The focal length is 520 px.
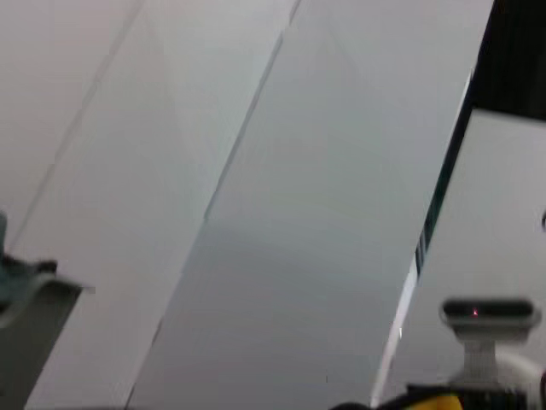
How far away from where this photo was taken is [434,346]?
1279 mm

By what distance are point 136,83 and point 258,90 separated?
388mm

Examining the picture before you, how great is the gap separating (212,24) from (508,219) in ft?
3.07

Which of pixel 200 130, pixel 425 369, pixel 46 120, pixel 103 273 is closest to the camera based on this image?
pixel 46 120

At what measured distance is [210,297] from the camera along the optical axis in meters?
0.93

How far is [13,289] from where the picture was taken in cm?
34.3

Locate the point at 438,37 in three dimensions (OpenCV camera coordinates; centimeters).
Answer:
(35.1, -35.1, 107.9)

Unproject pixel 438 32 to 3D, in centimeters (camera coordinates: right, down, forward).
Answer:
(35.4, -36.3, 108.4)

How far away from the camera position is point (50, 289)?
31.5cm

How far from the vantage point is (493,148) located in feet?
4.76

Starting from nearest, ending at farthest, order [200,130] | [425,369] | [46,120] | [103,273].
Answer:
1. [46,120]
2. [103,273]
3. [200,130]
4. [425,369]

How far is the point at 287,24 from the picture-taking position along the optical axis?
1.11 m

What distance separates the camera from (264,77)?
107.9 cm

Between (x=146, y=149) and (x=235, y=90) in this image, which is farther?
(x=235, y=90)

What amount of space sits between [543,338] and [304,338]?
0.69 meters

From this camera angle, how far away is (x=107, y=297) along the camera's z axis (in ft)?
2.54

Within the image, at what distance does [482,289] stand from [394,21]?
68.3cm

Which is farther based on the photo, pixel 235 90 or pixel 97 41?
pixel 235 90

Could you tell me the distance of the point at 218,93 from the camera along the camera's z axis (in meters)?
0.92

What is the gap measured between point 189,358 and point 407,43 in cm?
75.7

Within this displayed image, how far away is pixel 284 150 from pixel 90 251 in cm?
44.6

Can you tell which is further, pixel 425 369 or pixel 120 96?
pixel 425 369

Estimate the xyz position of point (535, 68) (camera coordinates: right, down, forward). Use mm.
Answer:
(2141, -1111, 4196)
